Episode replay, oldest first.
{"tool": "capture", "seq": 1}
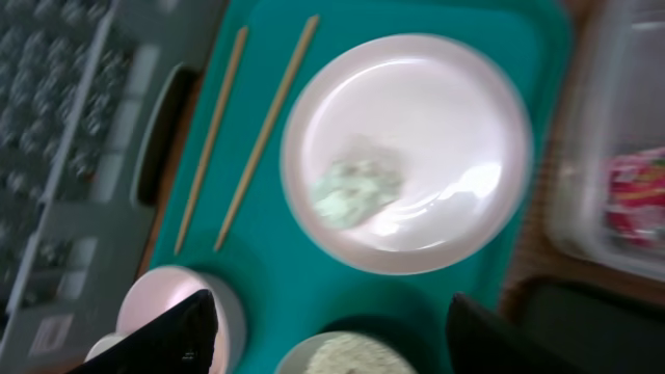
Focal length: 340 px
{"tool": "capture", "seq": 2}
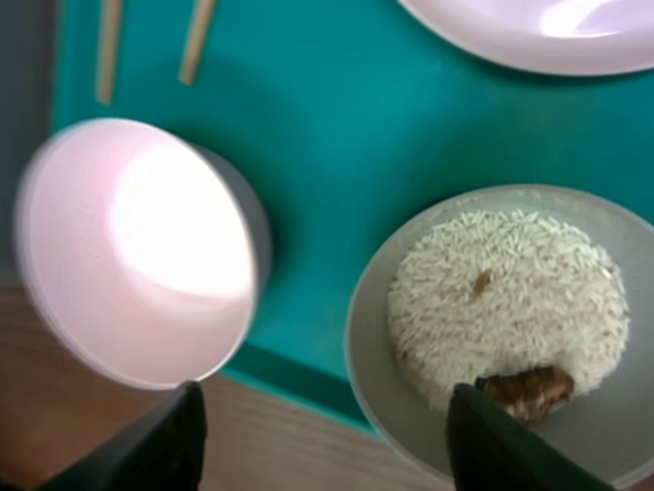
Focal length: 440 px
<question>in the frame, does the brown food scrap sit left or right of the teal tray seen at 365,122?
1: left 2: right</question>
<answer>2</answer>
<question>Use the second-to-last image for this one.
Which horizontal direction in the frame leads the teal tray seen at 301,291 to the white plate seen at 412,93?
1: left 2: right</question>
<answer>2</answer>
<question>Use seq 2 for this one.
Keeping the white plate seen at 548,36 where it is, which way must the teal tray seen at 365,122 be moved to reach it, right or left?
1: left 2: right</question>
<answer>2</answer>
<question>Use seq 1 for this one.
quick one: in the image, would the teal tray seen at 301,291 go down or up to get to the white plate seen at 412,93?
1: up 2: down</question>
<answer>1</answer>
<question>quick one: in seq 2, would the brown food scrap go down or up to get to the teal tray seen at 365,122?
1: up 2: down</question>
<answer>1</answer>
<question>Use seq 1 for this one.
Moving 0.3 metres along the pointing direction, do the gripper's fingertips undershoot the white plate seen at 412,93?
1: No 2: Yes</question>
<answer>1</answer>
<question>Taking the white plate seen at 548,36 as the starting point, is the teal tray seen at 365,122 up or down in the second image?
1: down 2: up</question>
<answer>1</answer>
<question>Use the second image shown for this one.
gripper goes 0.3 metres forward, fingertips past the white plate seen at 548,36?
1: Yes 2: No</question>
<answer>1</answer>
